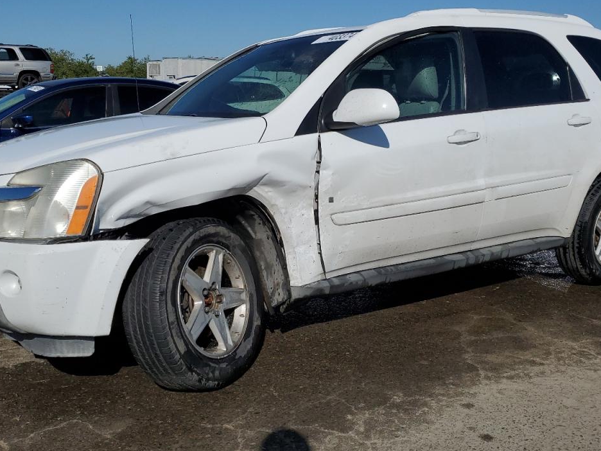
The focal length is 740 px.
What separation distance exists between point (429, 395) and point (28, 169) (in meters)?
2.10

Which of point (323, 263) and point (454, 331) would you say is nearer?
point (323, 263)

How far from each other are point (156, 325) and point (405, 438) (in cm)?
115

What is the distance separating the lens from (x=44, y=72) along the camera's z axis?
2768 cm

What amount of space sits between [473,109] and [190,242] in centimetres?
196

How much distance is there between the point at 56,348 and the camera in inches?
125

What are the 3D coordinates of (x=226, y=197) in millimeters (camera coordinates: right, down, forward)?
(-351, -133, 3506)

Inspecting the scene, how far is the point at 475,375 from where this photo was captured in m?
3.73

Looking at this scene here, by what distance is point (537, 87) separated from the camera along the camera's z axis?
185 inches

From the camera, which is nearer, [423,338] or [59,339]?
[59,339]

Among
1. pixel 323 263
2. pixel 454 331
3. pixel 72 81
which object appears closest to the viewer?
pixel 323 263

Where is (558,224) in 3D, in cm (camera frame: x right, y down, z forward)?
(170, -1, 487)

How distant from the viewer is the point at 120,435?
121 inches

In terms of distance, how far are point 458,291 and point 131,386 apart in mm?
2616

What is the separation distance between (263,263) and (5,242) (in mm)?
1224

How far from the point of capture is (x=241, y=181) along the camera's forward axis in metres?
3.45

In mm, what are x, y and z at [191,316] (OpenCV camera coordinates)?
(-497, 414, 3353)

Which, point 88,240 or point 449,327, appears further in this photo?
point 449,327

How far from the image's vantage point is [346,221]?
12.4ft

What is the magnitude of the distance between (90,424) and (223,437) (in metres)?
0.60

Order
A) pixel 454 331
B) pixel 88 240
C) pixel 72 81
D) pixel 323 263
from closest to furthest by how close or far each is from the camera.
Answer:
pixel 88 240, pixel 323 263, pixel 454 331, pixel 72 81

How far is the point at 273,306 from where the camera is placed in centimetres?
371

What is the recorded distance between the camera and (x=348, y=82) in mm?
3945
